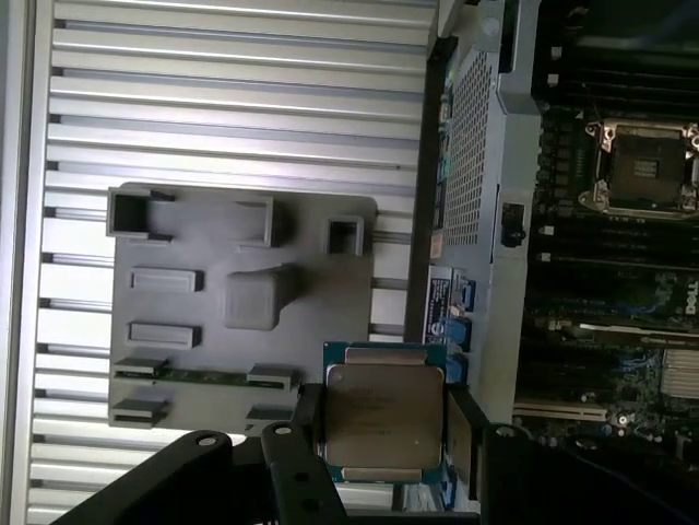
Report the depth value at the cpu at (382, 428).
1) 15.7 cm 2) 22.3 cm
1) 15.7 cm
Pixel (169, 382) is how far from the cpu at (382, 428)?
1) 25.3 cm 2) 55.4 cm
1) 25.3 cm
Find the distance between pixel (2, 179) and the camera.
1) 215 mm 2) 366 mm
2) 366 mm
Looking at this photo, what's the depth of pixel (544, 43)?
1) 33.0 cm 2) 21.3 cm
1) 33.0 cm
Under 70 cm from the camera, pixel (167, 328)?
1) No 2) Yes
2) Yes
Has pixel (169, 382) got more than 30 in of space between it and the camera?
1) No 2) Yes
1) No
